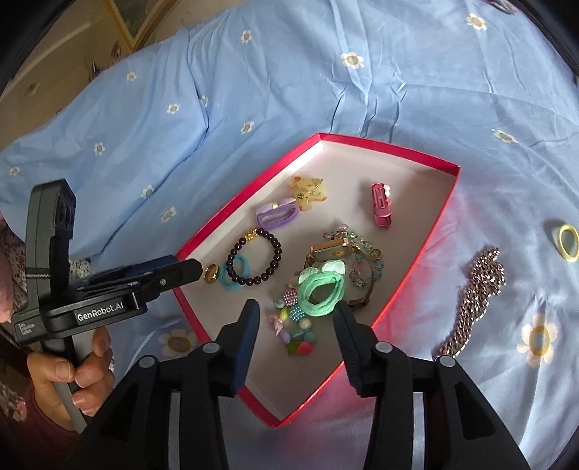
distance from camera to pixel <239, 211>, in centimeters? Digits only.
27.2
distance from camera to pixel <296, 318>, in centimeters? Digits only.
16.7
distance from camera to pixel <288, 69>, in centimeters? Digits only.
41.2
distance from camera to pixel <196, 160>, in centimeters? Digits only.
56.6
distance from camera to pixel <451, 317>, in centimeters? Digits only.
12.6
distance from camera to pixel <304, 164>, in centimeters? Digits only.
30.6
